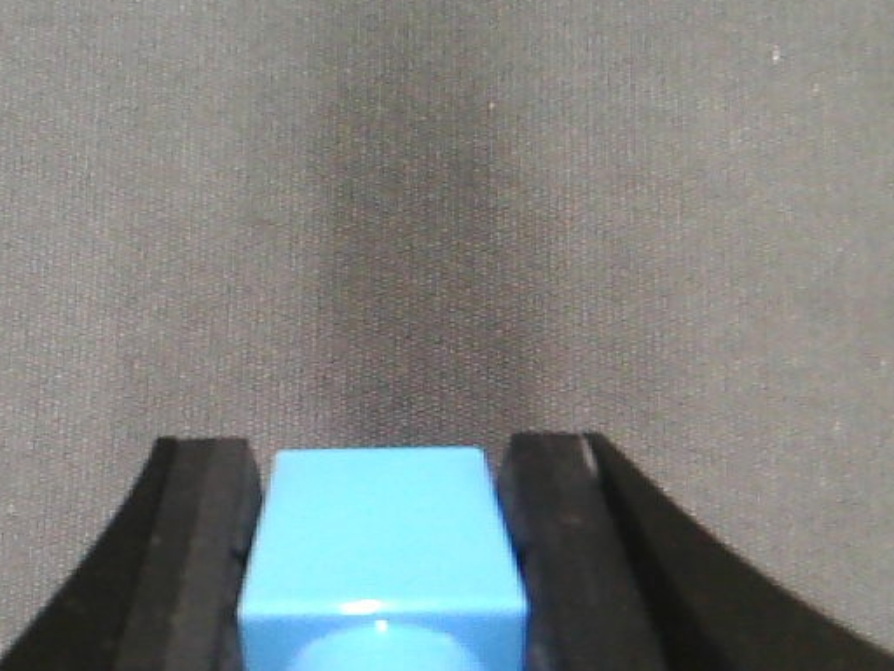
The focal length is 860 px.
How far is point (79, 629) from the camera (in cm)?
7.6
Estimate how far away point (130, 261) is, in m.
0.265
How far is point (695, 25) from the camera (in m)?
0.269
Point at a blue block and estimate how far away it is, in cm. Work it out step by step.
Pixel: (381, 558)
Edges: (243, 581), (522, 581)
Size in the image = 522 − 243 = 279 px
True size ≈ 2.7 cm
Depth = focal length × true size ÷ size in the image = 860 × 2.7 ÷ 279 = 8.3 cm
